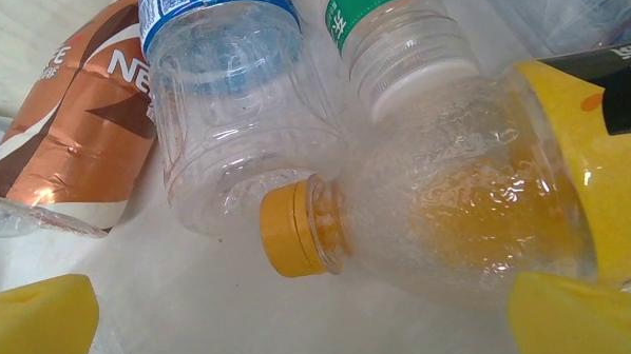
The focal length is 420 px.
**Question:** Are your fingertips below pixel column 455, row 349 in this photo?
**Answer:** no

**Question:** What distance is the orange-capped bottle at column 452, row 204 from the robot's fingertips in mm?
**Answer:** 40

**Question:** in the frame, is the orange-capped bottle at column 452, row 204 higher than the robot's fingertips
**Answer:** yes

